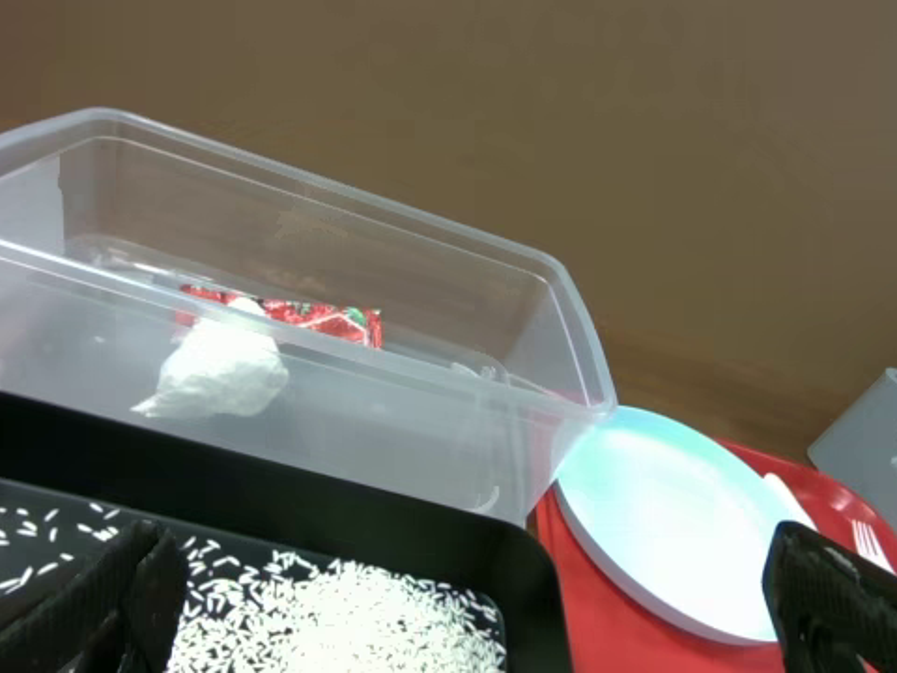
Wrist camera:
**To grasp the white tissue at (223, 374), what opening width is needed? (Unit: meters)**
Probably around 0.053 meters.

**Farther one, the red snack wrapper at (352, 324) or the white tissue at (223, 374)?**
The red snack wrapper, I'd say.

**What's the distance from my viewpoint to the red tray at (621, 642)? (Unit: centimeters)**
Close to 30.0 centimeters.

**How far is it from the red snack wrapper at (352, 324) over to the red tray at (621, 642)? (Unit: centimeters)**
Around 25.4 centimeters, point to point.

